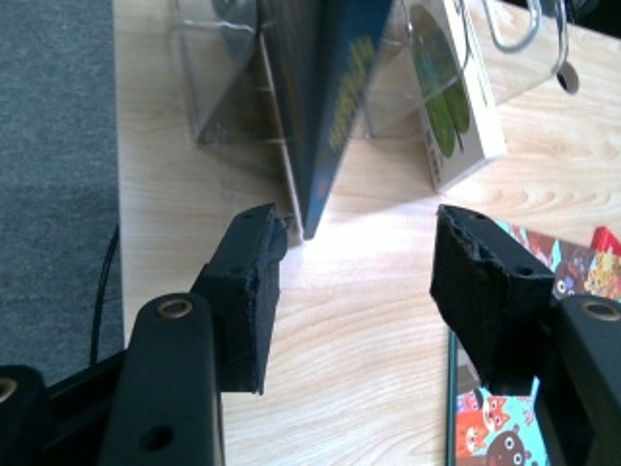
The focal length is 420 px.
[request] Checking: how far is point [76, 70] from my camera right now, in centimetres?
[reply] 89.8 cm.
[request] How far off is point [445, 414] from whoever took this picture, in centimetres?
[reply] 36.8 cm.
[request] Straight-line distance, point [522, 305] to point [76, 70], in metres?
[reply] 1.045 m.
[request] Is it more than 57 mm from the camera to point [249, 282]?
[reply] Yes.
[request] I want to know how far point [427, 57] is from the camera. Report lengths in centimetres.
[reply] 32.4 cm.
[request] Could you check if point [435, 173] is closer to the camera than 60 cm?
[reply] Yes.
